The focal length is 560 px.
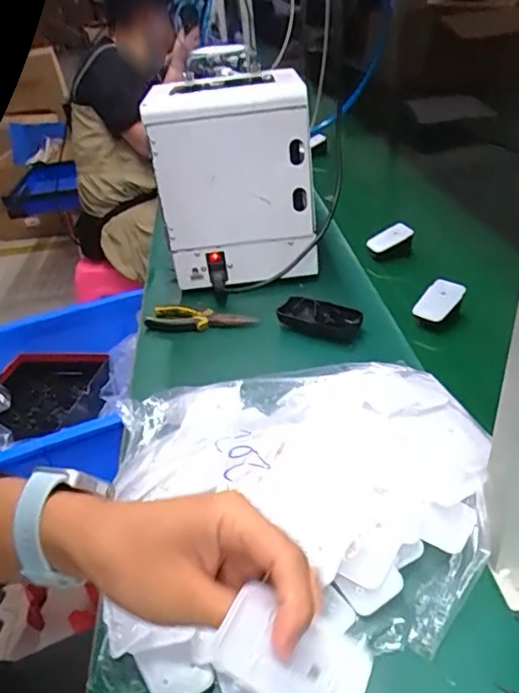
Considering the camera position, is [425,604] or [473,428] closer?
[425,604]

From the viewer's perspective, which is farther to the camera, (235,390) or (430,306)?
(430,306)

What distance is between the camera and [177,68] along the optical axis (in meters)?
1.355

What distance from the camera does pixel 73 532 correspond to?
304 mm

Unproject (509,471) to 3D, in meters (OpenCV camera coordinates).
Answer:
(0.202, 0.101, 0.450)

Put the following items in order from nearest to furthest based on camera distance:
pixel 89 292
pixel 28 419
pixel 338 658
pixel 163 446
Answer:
pixel 338 658 → pixel 163 446 → pixel 28 419 → pixel 89 292

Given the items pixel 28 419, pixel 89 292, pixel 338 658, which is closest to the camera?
pixel 338 658

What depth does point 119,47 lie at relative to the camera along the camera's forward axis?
155.0 centimetres

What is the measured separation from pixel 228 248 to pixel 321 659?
0.644m

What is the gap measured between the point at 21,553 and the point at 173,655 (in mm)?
144

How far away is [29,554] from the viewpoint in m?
0.319

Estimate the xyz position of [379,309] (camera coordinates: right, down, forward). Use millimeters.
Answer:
(167, -51, 775)

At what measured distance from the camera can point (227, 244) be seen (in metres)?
0.825

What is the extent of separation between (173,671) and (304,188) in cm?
61.1

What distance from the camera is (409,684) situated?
370 millimetres

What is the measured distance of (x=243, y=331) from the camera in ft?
2.534

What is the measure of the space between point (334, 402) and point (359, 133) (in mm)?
1840

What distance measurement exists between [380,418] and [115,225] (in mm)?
1240

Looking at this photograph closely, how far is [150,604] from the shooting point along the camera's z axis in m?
0.273

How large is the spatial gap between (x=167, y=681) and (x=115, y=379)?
2.330ft

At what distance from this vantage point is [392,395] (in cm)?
52.1

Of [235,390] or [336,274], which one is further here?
[336,274]

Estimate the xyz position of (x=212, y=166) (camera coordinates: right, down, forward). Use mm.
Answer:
(-65, -250, 772)
